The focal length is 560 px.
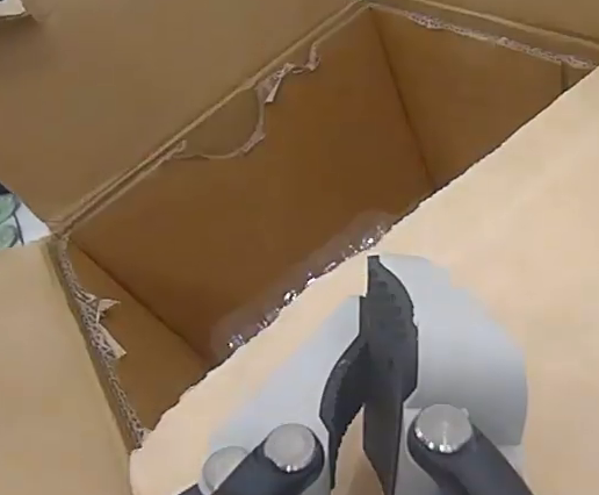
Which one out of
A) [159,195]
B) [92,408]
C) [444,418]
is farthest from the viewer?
[159,195]

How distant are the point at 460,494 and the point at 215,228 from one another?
303 mm

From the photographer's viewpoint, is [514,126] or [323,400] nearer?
[323,400]

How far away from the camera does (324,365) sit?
4.12 inches

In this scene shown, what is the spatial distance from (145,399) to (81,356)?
0.102 feet

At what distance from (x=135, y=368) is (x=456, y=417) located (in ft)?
0.655

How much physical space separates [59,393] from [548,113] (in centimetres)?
20.8

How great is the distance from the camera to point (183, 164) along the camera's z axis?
0.336 meters

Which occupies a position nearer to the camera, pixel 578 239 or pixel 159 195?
pixel 578 239

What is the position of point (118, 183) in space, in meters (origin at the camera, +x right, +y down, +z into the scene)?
(-0.101, -0.033, 0.324)

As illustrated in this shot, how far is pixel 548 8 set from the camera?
0.232 m

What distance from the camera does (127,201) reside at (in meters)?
0.329

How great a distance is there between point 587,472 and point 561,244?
64mm

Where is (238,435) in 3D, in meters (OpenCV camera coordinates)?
(-0.011, 0.031, 0.090)

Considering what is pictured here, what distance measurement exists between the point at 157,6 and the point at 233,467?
0.276 m

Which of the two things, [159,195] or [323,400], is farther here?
[159,195]

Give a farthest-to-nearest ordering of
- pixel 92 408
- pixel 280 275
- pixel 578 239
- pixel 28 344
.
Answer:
pixel 280 275, pixel 28 344, pixel 92 408, pixel 578 239

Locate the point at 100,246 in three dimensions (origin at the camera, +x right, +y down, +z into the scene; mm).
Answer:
(-115, 2, 331)

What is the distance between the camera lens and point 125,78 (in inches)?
12.11

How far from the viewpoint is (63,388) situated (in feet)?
0.730

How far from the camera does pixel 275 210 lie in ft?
1.242

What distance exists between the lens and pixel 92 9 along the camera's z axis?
0.292 m

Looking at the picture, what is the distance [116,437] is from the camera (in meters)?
0.199
